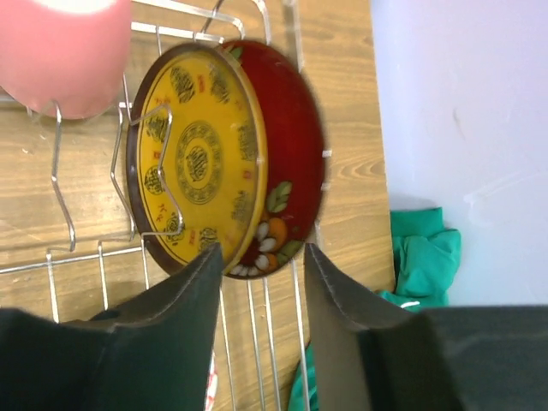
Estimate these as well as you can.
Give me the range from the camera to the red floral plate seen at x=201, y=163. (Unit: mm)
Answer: 222
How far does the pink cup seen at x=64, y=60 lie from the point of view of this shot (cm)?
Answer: 16.2
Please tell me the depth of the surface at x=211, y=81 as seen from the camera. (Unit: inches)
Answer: 8.1
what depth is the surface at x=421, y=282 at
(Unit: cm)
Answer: 42.1
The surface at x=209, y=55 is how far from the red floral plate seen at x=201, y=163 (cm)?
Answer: 6.6
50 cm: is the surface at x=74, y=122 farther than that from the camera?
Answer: no
